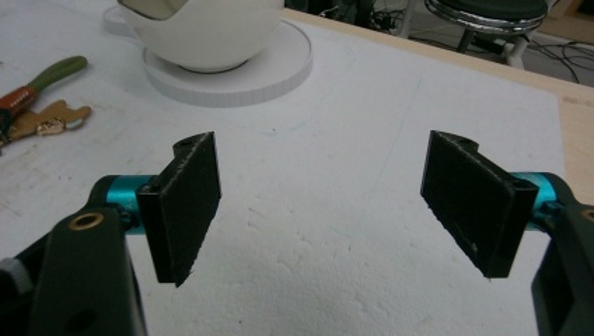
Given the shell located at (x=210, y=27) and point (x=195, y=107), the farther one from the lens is point (x=195, y=107).
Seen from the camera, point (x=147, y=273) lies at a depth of 16.2 centimetres.
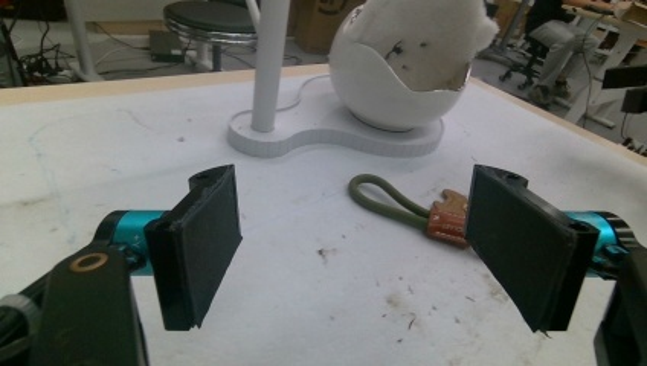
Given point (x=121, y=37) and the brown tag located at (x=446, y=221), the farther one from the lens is point (x=121, y=37).
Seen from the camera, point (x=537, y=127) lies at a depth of 47.9 centimetres.
